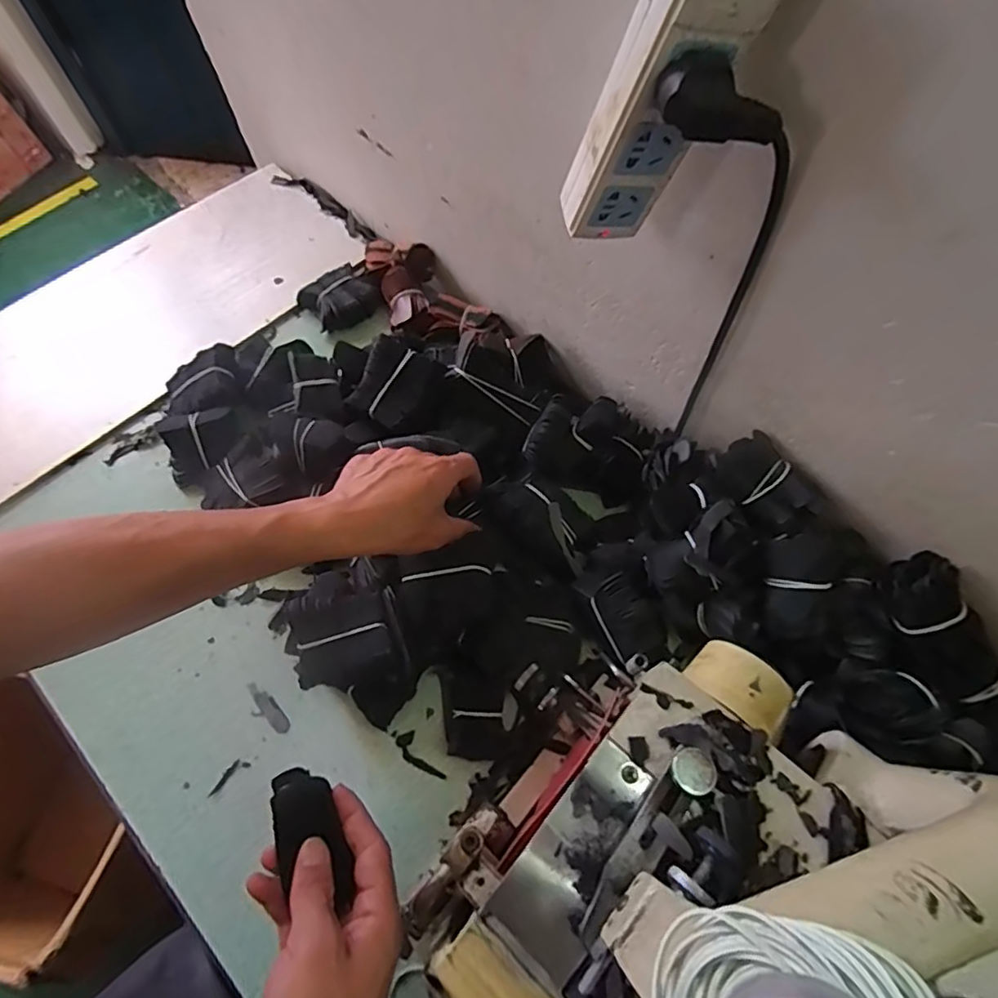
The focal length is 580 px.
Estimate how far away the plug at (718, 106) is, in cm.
27.9
